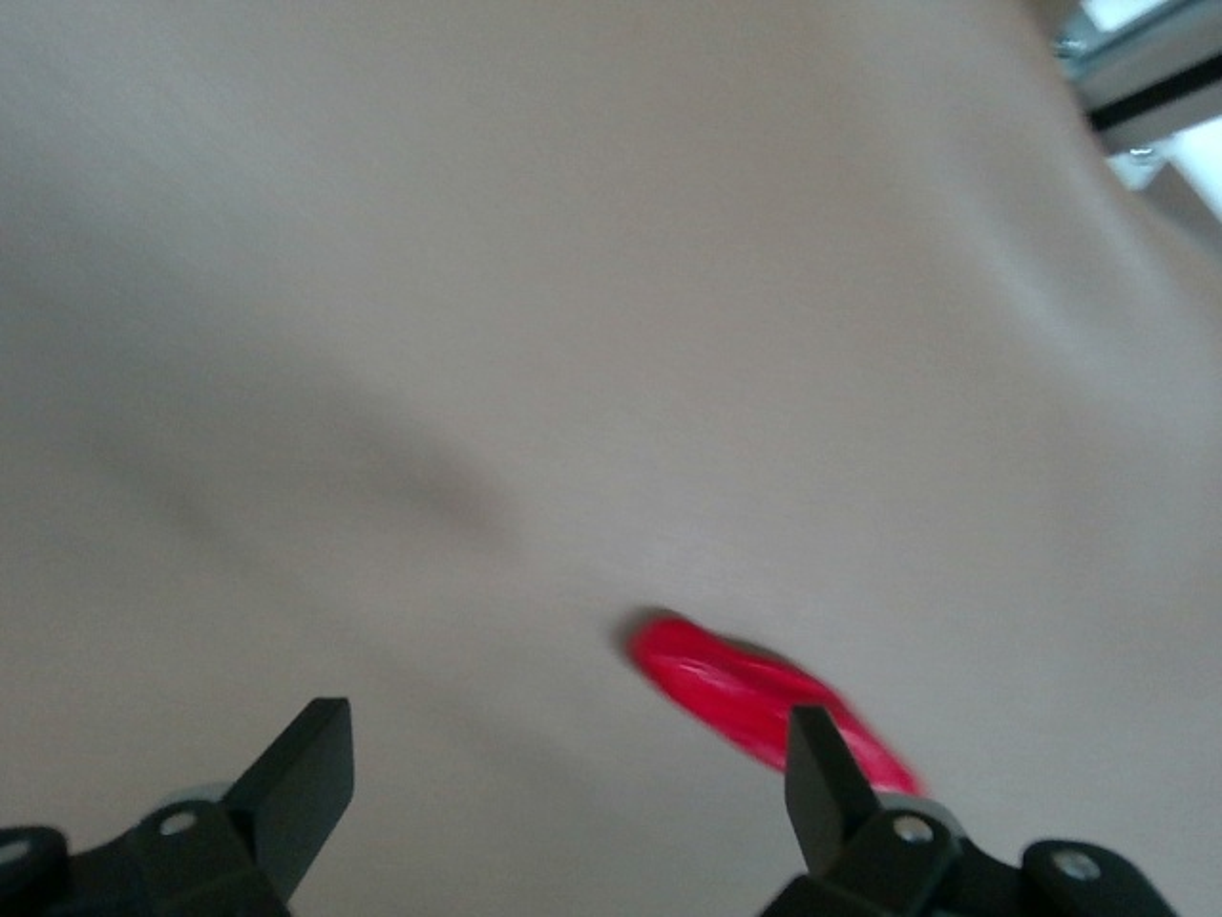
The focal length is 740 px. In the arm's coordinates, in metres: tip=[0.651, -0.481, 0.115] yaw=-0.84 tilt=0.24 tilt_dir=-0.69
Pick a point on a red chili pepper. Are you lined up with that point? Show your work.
Red chili pepper: at (739, 692)
Spot straight below the gripper: (518, 620)
Offset right in the picture ≈ 0.077 m
Offset up in the picture ≈ -0.026 m
Picture right, in the arm's axes = (cos(yaw), sin(yaw)) = (cos(-0.84), sin(-0.84)) = (0.667, -0.745)
Picture up, in the arm's axes = (-sin(yaw), cos(yaw)) = (0.745, 0.667)
Move = offset right · picture right + offset up · picture up = 0.077 · (0.667, -0.745) + (-0.026) · (0.745, 0.667) = (0.032, -0.075) m
New position = tip + move = (0.651, -0.481) + (0.032, -0.075) = (0.683, -0.556) m
Distance to move = √(0.032² + (-0.075)²) = 0.082 m
Lined up (within 0.02 m)? 0.082 ≥ 0.02, so no
